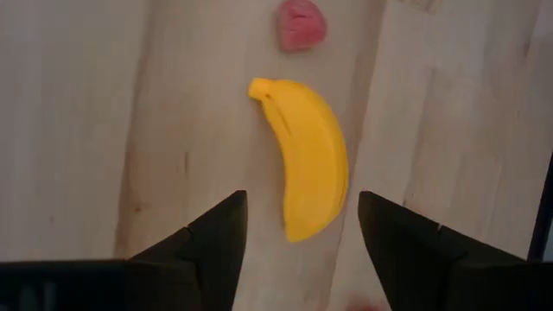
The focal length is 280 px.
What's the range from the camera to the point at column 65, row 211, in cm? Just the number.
14.3

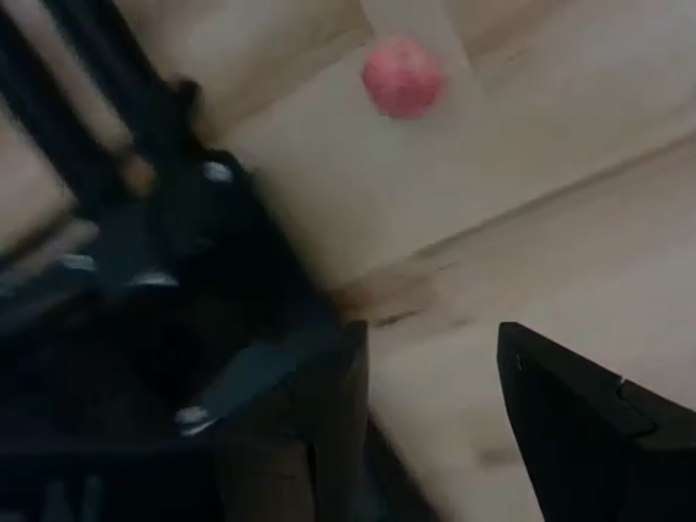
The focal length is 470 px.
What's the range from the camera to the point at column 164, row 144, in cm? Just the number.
23.2

